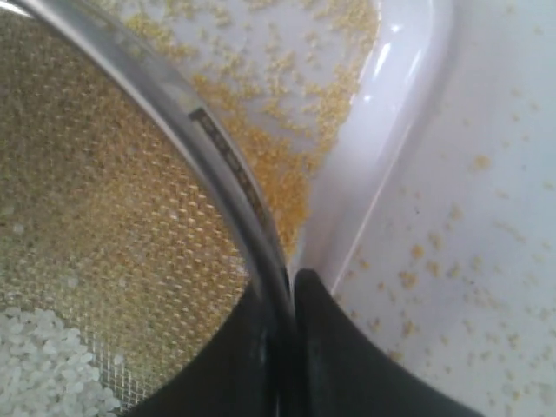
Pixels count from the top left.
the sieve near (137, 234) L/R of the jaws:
left
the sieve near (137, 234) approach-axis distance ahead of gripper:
13 millimetres
